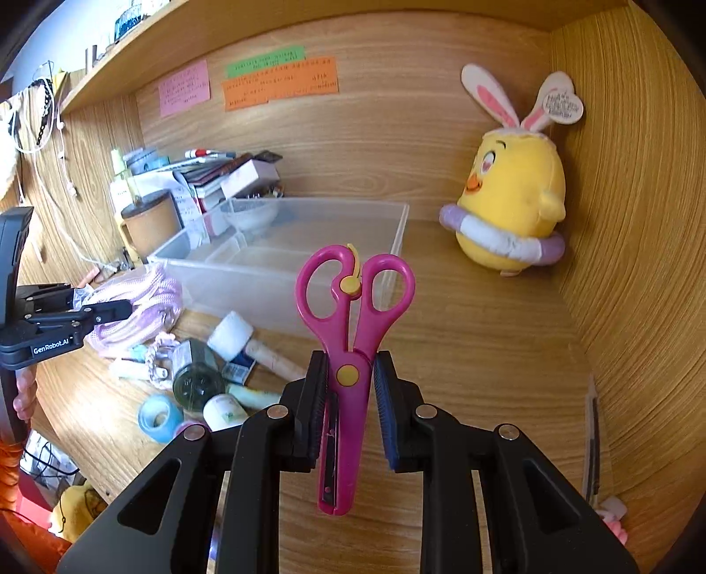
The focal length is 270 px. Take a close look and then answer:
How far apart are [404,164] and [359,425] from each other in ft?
1.236

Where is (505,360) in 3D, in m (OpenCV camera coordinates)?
(0.139, 0.059, 0.207)

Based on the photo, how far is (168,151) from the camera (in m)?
0.434

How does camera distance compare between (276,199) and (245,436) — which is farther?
(276,199)

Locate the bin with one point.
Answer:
(282, 265)

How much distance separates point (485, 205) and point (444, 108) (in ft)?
0.584

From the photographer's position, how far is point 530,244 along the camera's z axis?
0.708 feet

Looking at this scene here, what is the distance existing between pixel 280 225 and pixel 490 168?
273mm

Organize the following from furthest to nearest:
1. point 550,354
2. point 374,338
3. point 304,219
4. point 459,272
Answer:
1. point 304,219
2. point 459,272
3. point 550,354
4. point 374,338

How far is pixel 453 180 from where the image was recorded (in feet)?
1.206

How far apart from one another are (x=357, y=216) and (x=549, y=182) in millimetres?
224

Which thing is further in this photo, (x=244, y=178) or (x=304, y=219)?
(x=244, y=178)

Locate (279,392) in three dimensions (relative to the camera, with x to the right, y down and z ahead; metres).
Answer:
(-0.054, 0.078, 0.202)

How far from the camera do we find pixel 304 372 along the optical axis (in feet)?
0.667

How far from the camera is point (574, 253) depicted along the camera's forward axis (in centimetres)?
22.9

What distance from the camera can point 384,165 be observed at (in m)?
0.383

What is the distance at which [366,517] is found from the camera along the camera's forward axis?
12.4 centimetres

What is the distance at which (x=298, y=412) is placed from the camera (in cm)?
7.9
